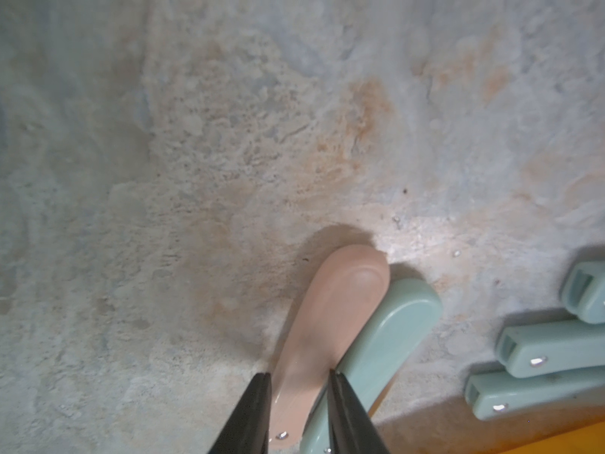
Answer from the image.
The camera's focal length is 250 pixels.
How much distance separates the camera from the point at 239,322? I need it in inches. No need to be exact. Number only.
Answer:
4
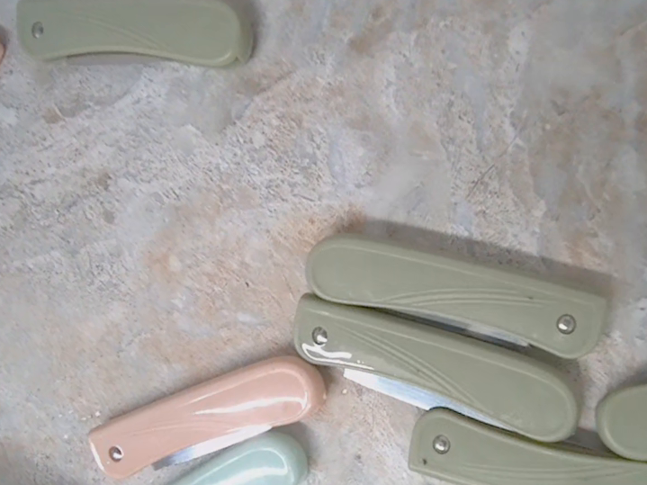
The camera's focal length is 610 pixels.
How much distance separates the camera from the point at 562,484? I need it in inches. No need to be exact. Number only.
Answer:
7
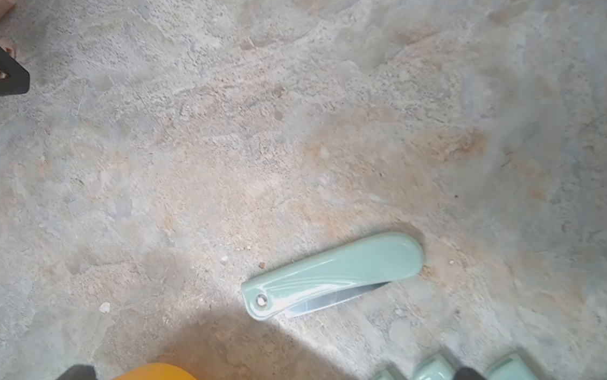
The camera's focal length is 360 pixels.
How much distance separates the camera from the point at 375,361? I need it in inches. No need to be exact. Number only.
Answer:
8
